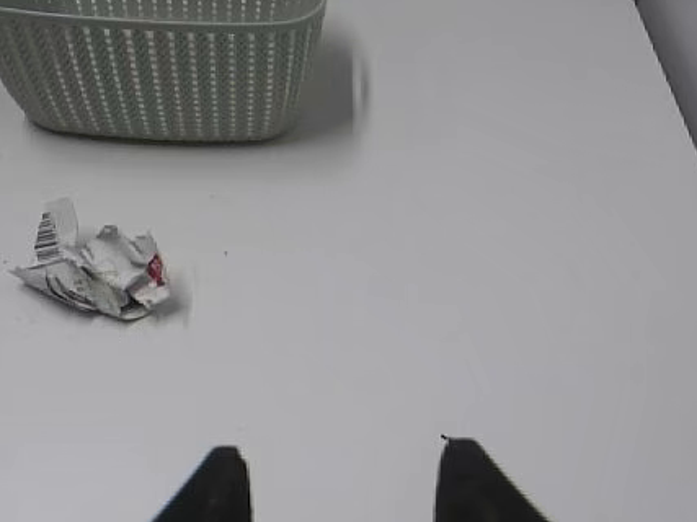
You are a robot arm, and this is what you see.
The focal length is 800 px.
1. Want the waste paper at 93,269 farther from the image centre? Push it from which side, left or right?
Right
2. If the photo were rotated 360 degrees, which side would the waste paper at 93,269 end up on, right or left?
Left
3. If you covered the half of the photo that doesn't show the basket at 149,61, which half would stay visible, right or left?
Left
